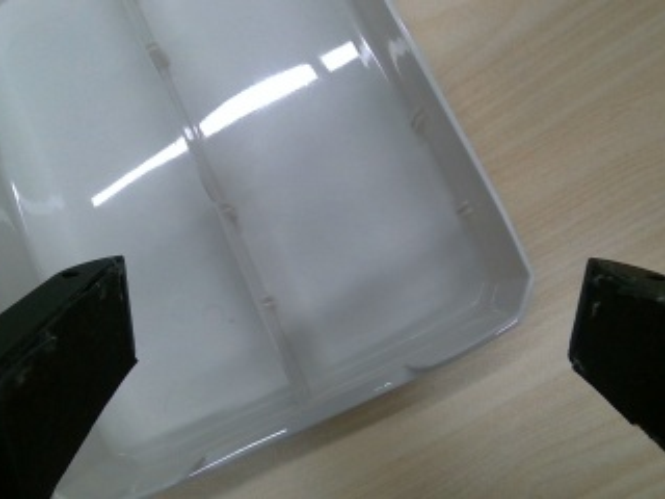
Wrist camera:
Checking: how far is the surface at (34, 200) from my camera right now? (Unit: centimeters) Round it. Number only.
18
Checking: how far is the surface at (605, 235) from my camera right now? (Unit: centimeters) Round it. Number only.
17
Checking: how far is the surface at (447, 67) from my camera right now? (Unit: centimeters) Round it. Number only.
18
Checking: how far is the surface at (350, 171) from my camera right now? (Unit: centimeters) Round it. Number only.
18
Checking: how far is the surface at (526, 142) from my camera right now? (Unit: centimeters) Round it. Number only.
18
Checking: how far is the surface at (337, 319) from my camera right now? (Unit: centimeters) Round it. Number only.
17
